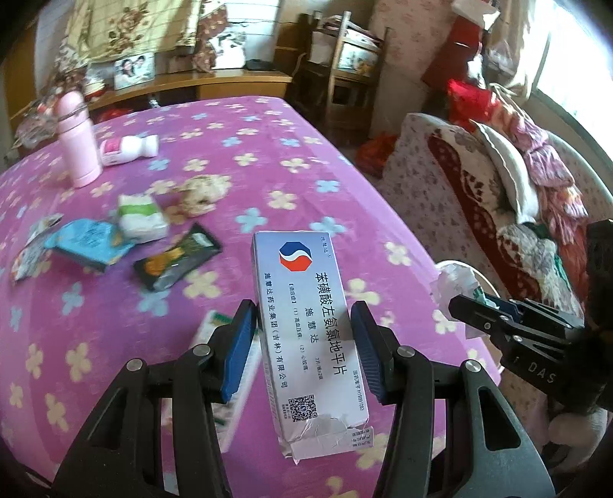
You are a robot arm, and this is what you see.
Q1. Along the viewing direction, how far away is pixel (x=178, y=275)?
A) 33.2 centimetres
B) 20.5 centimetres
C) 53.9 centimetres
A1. B)

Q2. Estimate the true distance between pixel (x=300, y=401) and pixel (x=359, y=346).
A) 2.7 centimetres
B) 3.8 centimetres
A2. B)

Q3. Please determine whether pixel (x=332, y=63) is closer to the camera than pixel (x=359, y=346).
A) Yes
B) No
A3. B)

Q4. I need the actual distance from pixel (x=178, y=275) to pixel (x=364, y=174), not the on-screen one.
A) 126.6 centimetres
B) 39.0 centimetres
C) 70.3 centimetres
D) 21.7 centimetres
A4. A)

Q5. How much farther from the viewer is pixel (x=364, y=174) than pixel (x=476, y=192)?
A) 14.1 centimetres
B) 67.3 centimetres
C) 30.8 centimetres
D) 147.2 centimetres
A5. B)

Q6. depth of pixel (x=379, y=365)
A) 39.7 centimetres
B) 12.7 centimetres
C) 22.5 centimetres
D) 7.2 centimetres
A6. D)

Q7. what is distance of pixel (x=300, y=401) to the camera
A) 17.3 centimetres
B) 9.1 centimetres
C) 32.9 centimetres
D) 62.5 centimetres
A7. B)

